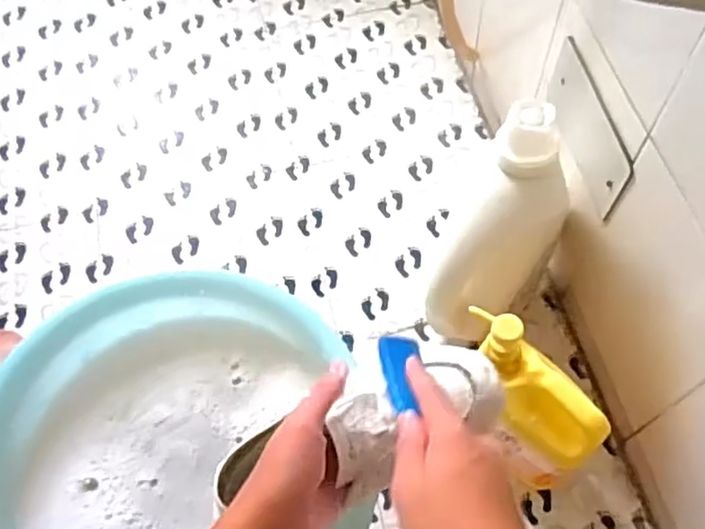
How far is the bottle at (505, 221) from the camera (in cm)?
69.5
